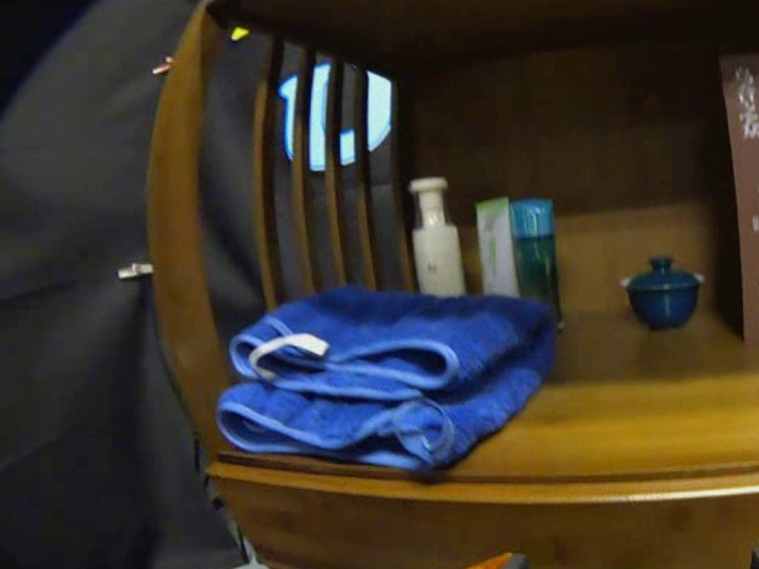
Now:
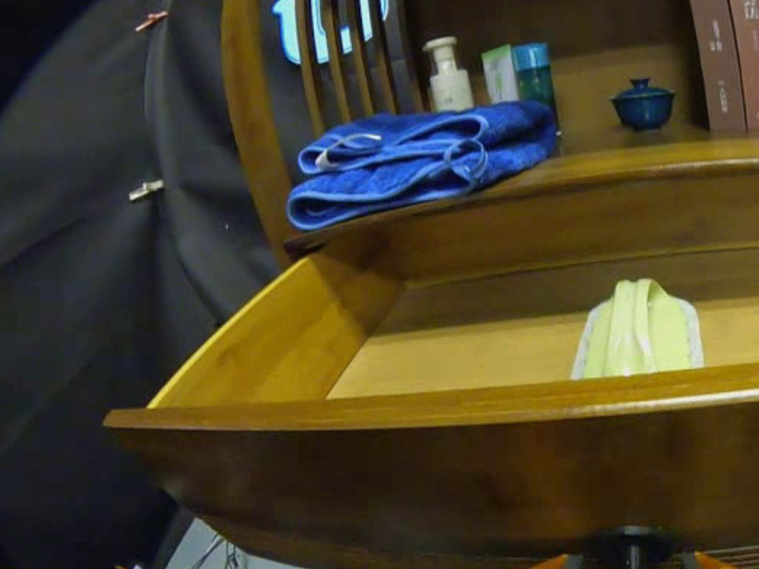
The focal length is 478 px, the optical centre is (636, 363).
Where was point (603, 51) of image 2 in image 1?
[621, 210]
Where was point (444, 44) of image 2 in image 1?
[432, 188]
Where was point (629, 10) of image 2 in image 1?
[657, 153]
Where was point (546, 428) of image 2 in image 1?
moved
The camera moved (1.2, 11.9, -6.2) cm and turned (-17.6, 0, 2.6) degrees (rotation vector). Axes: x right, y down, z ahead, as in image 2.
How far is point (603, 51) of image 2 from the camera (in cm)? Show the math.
In image 1: (621, 210)
Lens distortion: too large to triangulate
Depth ~ 47.5 cm
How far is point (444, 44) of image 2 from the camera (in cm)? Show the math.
In image 1: (432, 188)
Lens distortion: too large to triangulate
Depth ~ 37.3 cm
